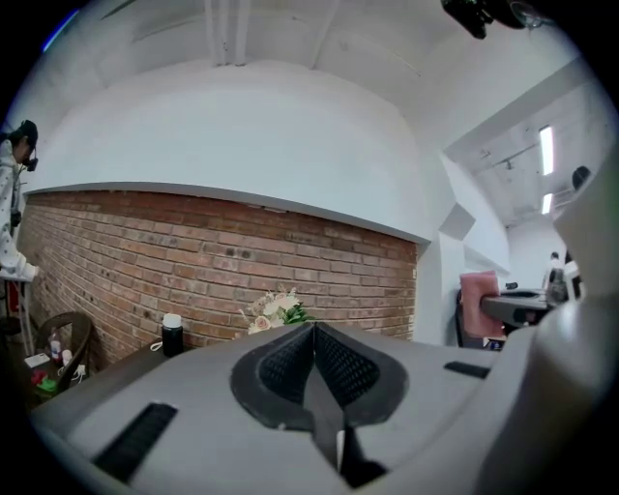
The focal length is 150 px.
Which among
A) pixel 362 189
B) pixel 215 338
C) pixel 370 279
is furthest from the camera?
pixel 370 279

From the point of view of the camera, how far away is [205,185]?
0.487 m

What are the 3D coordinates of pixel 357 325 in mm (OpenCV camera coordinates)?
(244, 411, 707)

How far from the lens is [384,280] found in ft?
2.638

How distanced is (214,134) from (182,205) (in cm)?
38.2

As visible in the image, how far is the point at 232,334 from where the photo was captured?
537 millimetres

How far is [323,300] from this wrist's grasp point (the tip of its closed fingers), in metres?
0.607

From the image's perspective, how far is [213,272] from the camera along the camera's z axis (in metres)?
0.566

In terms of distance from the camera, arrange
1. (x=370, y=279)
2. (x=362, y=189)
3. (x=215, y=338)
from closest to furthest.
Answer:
(x=215, y=338)
(x=362, y=189)
(x=370, y=279)

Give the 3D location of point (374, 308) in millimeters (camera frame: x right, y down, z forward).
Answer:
(357, 343, 753)

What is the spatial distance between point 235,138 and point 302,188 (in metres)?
0.421

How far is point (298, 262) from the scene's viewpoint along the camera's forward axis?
2.238 ft

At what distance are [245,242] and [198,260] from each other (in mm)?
229

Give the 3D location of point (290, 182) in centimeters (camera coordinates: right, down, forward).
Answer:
(-9.0, -28.5, 59.1)

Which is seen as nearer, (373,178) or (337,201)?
(337,201)

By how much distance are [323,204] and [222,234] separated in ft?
1.555

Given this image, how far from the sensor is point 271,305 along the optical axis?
1.310 feet

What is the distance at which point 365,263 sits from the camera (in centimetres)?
78.5

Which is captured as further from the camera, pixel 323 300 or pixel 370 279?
pixel 370 279

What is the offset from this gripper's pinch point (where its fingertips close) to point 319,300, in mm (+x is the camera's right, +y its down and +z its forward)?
(31, 196, 567)

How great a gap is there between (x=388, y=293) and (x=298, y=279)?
552mm

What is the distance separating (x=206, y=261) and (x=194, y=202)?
0.303 m

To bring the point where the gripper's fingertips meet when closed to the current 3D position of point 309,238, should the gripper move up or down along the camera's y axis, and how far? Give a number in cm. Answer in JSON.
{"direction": "up", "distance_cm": 10.4}

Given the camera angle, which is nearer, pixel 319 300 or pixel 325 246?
pixel 319 300

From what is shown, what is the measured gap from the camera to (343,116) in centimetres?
79.5

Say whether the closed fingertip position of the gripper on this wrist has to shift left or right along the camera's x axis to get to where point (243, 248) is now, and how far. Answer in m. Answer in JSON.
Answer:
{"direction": "left", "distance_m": 0.315}

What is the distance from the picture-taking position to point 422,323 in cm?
76.6
